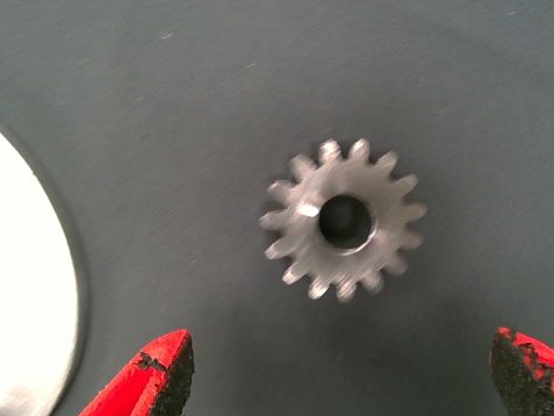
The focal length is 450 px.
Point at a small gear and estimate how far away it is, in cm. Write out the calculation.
Position in the image: (343, 220)
Edge pixels: (296, 157), (381, 271)
Apparent span = sqrt((381 - 296)**2 + (271 - 157)**2) = 142 px
Physical span ~ 4.2 cm
Distance = focal length * physical span / apparent span = 450 * 4.2 / 142 = 13.3 cm
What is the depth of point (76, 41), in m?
0.120
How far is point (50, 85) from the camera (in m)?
0.122
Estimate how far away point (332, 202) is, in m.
0.135
